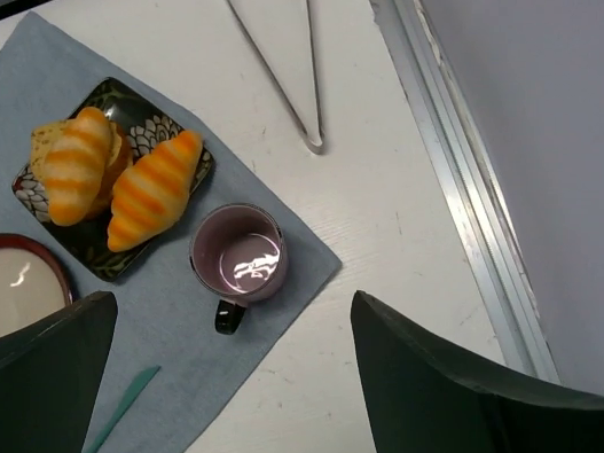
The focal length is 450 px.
teleop check: sideways distance from claw to the paler bread roll seen at x=153, y=188 (centimetres)? No need to be exact. Write numbers in words.
=> left ten centimetres
teleop check: sideways distance from claw to the pale golden roll seen at x=76, y=158 (centimetres)? No need to be exact. Write numbers in words.
=> left eighteen centimetres
After a 50 centimetres push forward along its pointing axis, is the end effector still shy of the pale golden roll seen at x=76, y=158? True or false?
=> false
From fingertips to the purple mug, what's the distance (centimetres)? No need to be exact. Write numbers in words.
=> thirty-five centimetres
Measured only along the gripper's pointing direction, how far away from the fingertips is the paler bread roll seen at x=153, y=188 (centimetres)? No need to be exact. Write numbers in words.
=> twenty-six centimetres
